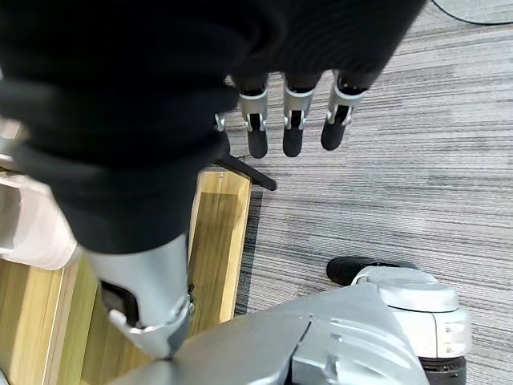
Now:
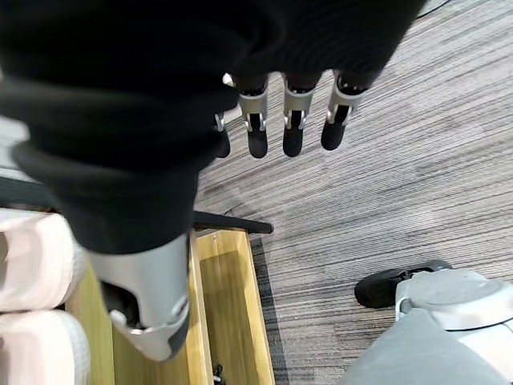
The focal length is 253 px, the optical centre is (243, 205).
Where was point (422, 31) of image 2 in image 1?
[499, 40]
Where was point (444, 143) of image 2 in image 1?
[466, 161]
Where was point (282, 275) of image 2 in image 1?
[270, 231]
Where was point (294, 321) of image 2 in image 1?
[267, 272]
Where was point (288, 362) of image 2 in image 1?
[250, 302]
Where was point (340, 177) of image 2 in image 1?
[355, 160]
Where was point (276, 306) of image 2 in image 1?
[256, 255]
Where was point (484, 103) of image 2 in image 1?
out of view
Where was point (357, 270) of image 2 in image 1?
[336, 248]
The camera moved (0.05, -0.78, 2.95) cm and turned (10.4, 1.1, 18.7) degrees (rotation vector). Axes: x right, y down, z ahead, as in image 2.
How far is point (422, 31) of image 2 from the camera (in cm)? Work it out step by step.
In image 1: (499, 40)
Lens distortion: too large to triangulate
Depth ≈ 54.9 cm
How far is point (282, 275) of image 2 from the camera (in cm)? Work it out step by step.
In image 1: (270, 231)
Lens distortion: small
With the camera's turn undone = (270, 231) rotated by (-10.4, -1.1, -18.7) degrees = (281, 268)
Disparity in y = 268 - 275 = -7 px, too small to triangulate
Depth ≈ 63.0 cm
